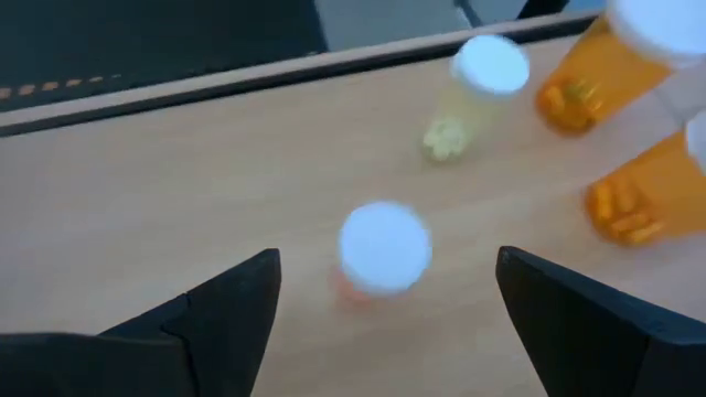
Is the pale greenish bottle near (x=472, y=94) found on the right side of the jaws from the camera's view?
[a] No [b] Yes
b
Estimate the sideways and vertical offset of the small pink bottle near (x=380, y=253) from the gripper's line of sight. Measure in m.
Left by 0.00 meters and up by 0.01 meters
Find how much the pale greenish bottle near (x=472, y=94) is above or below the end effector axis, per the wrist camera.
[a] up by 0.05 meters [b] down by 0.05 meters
a
